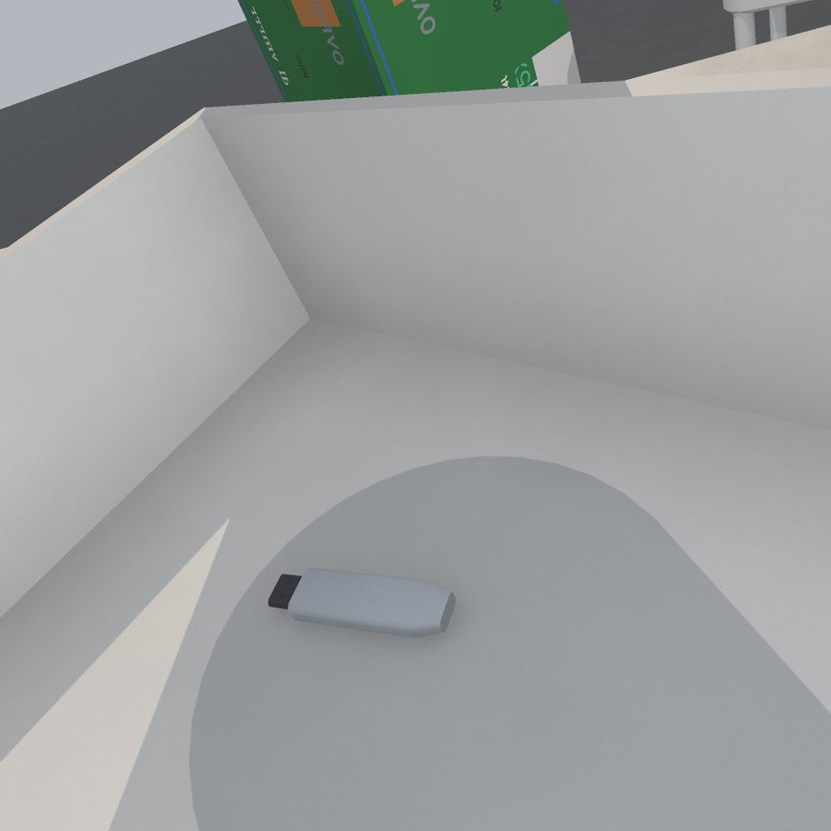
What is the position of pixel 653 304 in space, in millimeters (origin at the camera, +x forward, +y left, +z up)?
(162, -50, 23)

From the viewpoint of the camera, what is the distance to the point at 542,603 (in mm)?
151

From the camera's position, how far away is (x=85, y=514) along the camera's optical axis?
21.7cm

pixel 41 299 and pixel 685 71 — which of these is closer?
pixel 41 299

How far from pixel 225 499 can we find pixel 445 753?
9.8 cm

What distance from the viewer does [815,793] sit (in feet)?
0.370

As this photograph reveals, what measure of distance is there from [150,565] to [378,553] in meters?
0.065

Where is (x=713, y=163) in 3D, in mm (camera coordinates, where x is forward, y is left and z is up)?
(131, -50, 43)

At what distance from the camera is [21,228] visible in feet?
10.192

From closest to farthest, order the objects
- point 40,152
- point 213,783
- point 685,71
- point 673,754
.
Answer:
point 673,754 < point 213,783 < point 685,71 < point 40,152

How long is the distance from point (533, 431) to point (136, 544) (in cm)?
11.0

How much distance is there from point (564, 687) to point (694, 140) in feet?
0.319

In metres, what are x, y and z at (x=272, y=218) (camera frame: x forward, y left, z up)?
(0.231, 0.043, 0.059)

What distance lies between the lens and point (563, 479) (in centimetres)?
17.2

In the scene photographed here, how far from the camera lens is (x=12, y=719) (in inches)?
7.00

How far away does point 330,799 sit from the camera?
138 mm

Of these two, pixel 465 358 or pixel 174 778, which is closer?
pixel 174 778

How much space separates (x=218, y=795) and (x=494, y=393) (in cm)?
11.1

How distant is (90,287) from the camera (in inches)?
8.02

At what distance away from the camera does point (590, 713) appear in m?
0.133

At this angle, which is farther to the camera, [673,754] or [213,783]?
[213,783]

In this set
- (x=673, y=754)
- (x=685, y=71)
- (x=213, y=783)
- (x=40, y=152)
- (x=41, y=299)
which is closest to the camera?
(x=673, y=754)

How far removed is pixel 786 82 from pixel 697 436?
0.075 m
